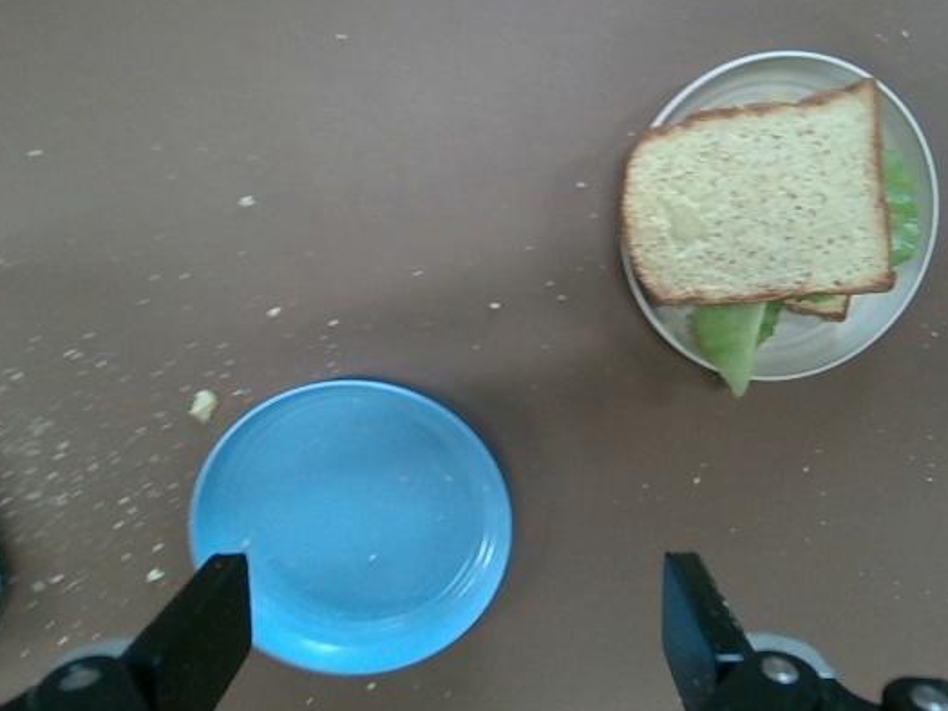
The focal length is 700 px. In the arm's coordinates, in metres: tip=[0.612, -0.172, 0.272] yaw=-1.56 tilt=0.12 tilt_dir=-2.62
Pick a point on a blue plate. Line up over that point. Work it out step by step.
Blue plate: at (362, 498)
Going straight down, the gripper lands at: (461, 315)
Gap right in the image ≈ -0.067 m
Gap up in the image ≈ -0.117 m
Image right, in the arm's axes = (cos(yaw), sin(yaw)) = (cos(-1.56), sin(-1.56)) = (0.011, -1.000)
Image up, in the arm's axes = (-sin(yaw), cos(yaw)) = (1.000, 0.011)
Move = gap right * image right + gap up * image up = -0.067 * (0.011, -1.000) + (-0.117) * (1.000, 0.011) = (-0.118, 0.066) m
New position = tip + move = (0.612, -0.172) + (-0.118, 0.066) = (0.494, -0.106) m
Length of the move = sqrt((-0.118)^2 + 0.066^2) = 0.135 m
Lined up to begin with (within 0.02 m)? 0.135 >= 0.02, so no
